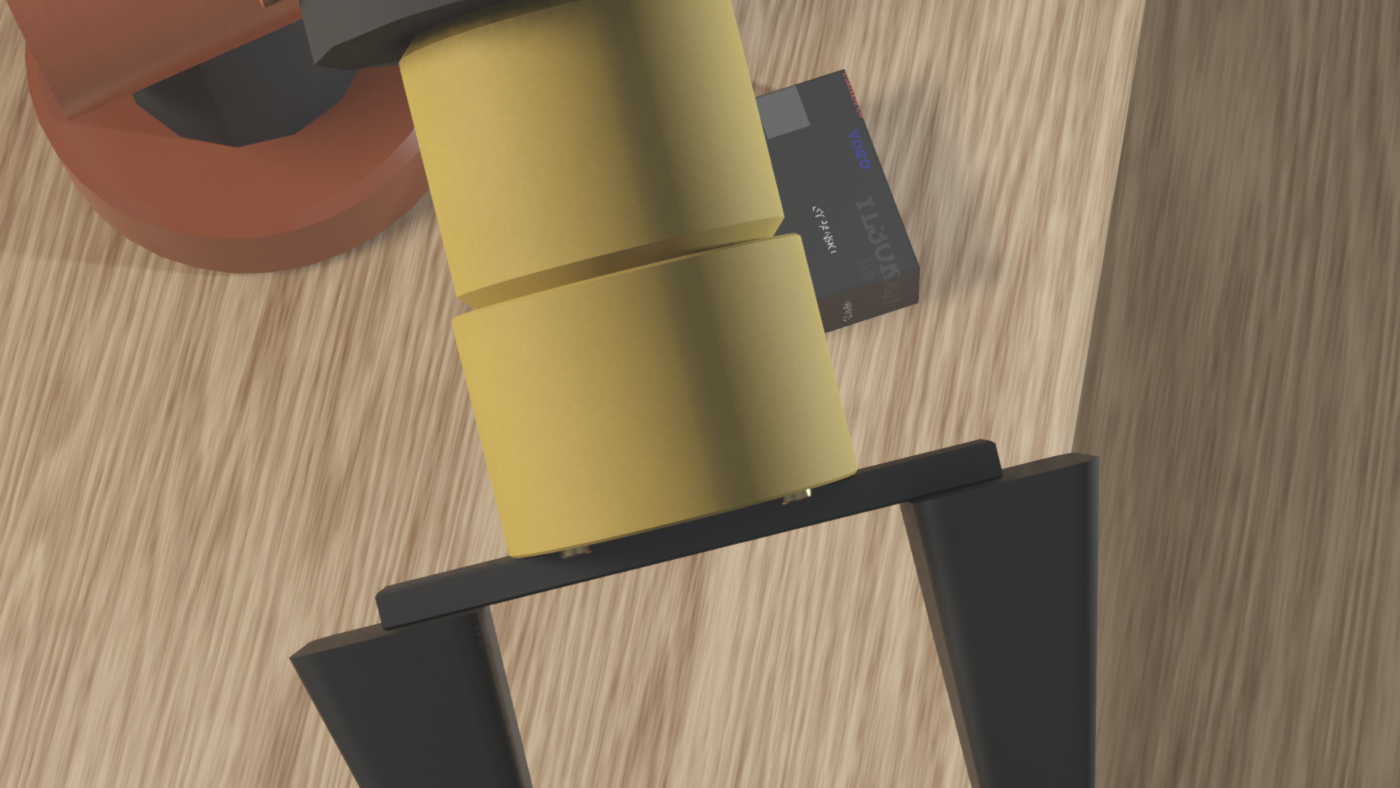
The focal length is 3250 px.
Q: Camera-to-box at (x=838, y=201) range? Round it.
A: Roughly 0.94 metres.
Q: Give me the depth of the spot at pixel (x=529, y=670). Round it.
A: Roughly 0.93 metres.
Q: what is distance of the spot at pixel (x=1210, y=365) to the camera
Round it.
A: Roughly 1.79 metres.
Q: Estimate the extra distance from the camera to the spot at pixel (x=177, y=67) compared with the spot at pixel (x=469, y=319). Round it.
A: Roughly 0.37 metres.
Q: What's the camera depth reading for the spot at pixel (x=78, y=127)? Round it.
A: Roughly 0.95 metres.
